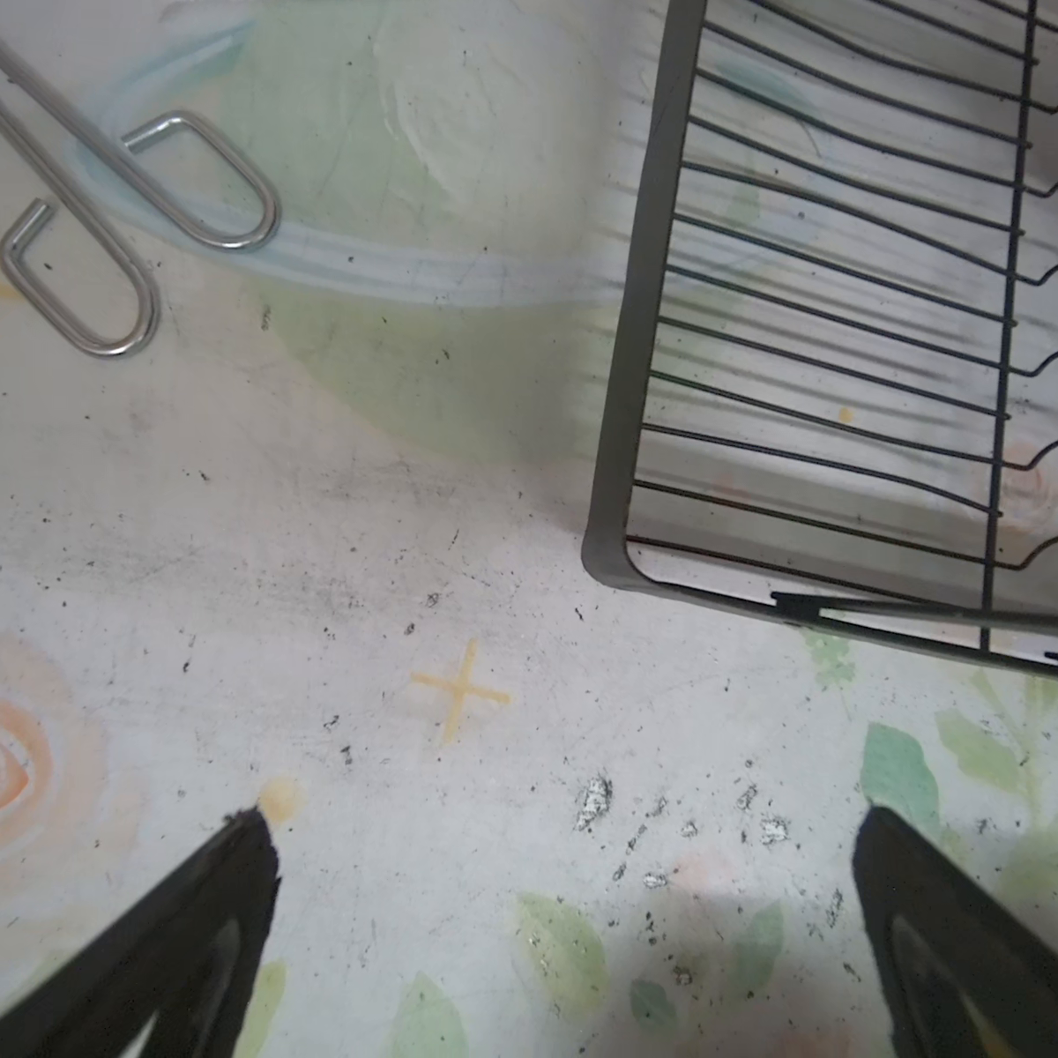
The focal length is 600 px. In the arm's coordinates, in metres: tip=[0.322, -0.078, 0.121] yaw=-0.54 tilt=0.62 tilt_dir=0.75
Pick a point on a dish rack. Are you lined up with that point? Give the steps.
Dish rack: at (979, 424)
Where the gripper would land if lowered vertically: (500, 714)
Gap right in the picture ≈ 0.199 m
Gap up in the picture ≈ 0.102 m
Picture right, in the arm's axes = (cos(yaw), sin(yaw)) = (cos(-0.54), sin(-0.54)) = (0.858, -0.514)
Picture up, in the arm's axes = (-sin(yaw), cos(yaw)) = (0.514, 0.858)
Move = gap right × picture right + gap up × picture up = 0.199 × (0.858, -0.514) + 0.102 × (0.514, 0.858) = (0.223, -0.015) m
New position = tip + move = (0.322, -0.078) + (0.223, -0.015) = (0.545, -0.093) m
Distance to move = √(0.223² + (-0.015)²) = 0.224 m
Lined up (within 0.02 m)? 0.224 ≥ 0.02, so no
